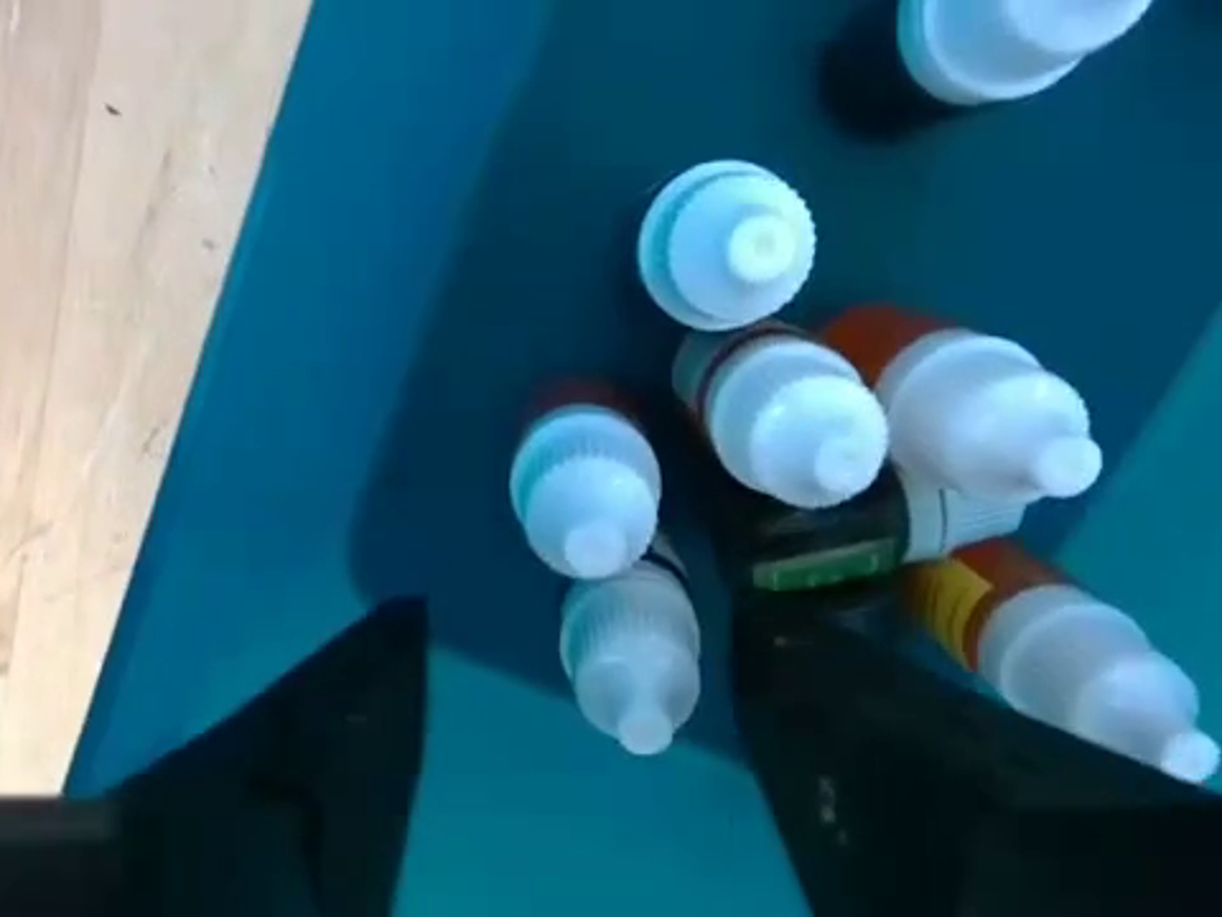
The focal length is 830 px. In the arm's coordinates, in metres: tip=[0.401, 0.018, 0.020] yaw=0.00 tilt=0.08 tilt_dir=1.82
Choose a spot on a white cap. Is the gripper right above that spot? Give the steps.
White cap: pixel (630, 655)
Spot straight below the gripper: (572, 610)
Gap right in the picture ~ 0.006 m
Gap up in the picture ~ 0.001 m
Picture right, in the arm's axes = (cos(yaw), sin(yaw)) = (cos(0.00), sin(0.00)) = (1.000, 0.000)
Picture up, in the arm's axes = (-sin(yaw), cos(yaw)) = (0.000, 1.000)
Move = gap right * picture right + gap up * picture up = 0.006 * (1.000, 0.000) + 0.001 * (0.000, 1.000) = (0.006, 0.001) m
New position = tip + move = (0.401, 0.018) + (0.006, 0.001) = (0.407, 0.019) m
Length of the move = sqrt(0.006**2 + 0.001**2) = 0.006 m
Lined up (within 0.02 m)? 0.006 < 0.02, so yes
